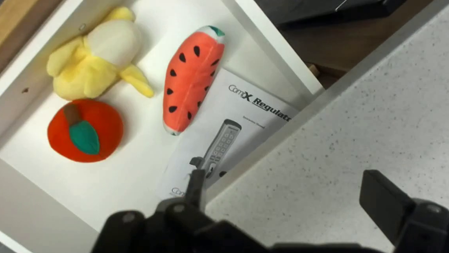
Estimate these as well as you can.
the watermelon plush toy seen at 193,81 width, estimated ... 5 cm
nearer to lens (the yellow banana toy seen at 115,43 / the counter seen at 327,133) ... the counter
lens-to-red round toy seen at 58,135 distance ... 33 cm
